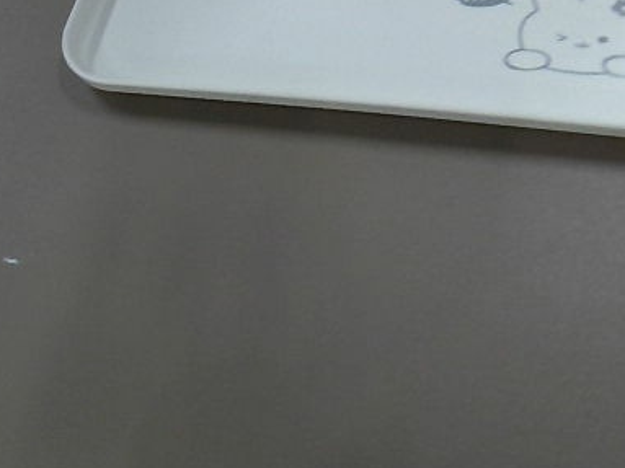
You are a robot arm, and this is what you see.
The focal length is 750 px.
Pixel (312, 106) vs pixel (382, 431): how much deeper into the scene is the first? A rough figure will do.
66 millimetres
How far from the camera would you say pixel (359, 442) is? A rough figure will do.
287 millimetres
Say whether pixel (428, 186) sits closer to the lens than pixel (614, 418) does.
No
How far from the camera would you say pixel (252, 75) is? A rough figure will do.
371 millimetres
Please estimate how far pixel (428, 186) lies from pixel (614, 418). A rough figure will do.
118 millimetres
